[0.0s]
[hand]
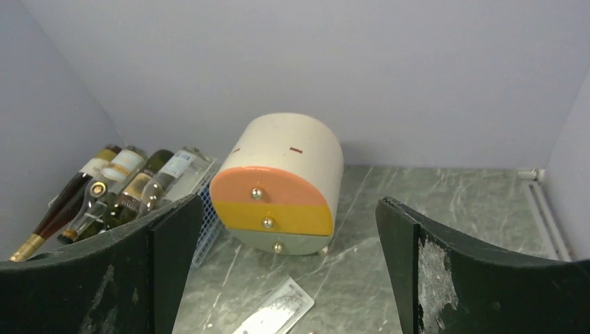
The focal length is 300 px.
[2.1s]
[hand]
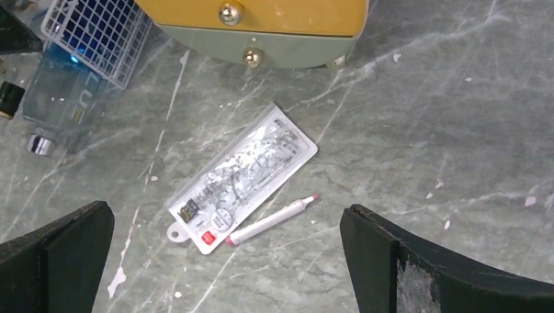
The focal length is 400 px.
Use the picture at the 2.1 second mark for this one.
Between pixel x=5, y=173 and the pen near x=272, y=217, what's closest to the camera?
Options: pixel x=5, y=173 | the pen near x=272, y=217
the pen near x=272, y=217
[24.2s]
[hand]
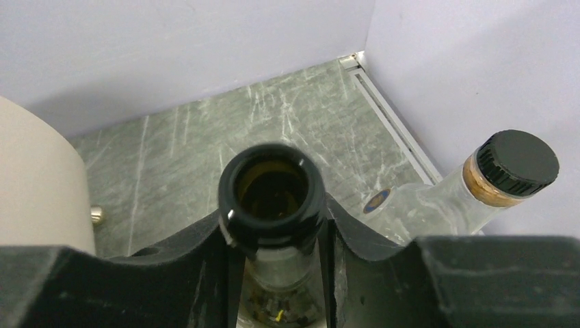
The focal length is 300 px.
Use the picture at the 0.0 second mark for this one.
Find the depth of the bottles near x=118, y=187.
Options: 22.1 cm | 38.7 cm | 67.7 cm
67.7 cm
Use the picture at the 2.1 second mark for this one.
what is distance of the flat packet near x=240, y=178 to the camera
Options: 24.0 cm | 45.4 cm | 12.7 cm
45.4 cm
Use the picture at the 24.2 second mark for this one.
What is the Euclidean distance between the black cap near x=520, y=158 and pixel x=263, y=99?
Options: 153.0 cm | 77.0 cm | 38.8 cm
38.8 cm
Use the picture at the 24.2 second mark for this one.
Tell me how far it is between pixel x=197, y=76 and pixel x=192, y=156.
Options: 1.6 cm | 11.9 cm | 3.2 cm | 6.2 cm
11.9 cm
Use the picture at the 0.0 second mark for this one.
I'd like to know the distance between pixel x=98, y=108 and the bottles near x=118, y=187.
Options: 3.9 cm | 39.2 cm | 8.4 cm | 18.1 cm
39.2 cm
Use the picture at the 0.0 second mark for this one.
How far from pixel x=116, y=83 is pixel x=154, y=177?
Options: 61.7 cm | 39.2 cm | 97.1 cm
39.2 cm
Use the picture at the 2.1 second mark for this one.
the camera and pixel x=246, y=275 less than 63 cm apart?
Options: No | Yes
Yes
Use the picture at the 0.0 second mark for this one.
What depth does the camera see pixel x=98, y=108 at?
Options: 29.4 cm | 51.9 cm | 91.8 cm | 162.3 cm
91.8 cm
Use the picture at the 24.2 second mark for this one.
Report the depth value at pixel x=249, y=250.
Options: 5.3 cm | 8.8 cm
8.8 cm
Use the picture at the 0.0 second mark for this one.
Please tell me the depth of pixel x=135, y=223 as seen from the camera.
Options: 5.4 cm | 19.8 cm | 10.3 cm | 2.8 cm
10.3 cm
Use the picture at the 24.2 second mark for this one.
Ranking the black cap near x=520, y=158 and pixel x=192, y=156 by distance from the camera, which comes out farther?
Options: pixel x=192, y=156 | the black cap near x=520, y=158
pixel x=192, y=156
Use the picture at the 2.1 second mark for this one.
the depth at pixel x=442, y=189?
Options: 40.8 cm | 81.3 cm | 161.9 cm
40.8 cm
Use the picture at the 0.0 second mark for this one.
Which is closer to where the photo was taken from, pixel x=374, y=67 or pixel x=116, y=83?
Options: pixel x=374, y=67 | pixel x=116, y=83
pixel x=374, y=67
